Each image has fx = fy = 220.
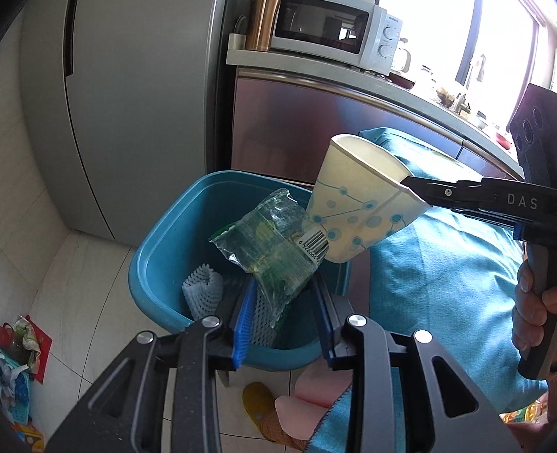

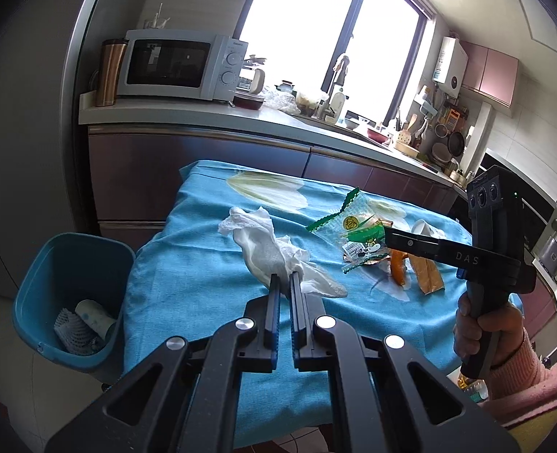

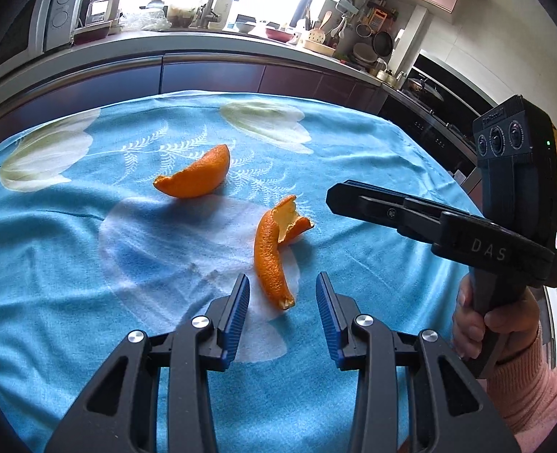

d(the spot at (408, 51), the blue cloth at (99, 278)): 219.2 centimetres
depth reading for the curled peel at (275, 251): 13.7 centimetres
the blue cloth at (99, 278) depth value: 10.1 centimetres
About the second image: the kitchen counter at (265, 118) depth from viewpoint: 65.1 centimetres
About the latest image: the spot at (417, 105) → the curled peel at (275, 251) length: 153.6 centimetres
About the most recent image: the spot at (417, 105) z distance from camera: 108.6 centimetres
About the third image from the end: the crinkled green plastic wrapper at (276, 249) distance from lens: 12.4 centimetres
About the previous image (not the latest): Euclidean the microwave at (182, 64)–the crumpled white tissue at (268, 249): 74.8 centimetres
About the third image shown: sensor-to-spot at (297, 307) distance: 13.5 centimetres
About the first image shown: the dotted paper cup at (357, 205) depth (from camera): 12.7 centimetres
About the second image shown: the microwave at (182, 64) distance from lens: 53.9 centimetres
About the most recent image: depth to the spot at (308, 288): 14.6 centimetres
